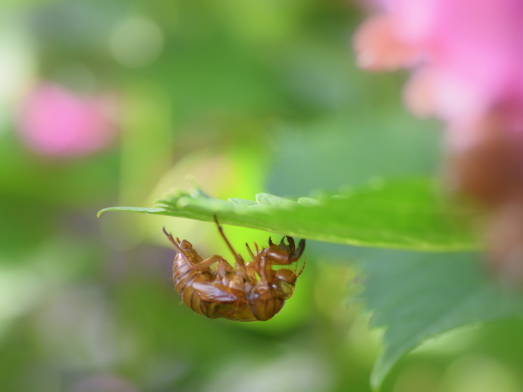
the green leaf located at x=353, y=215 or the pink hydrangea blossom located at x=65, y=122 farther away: the pink hydrangea blossom
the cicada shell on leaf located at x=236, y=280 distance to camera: 25.5cm
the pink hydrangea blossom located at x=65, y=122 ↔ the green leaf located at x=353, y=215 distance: 27.7cm
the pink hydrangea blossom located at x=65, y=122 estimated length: 4.0cm
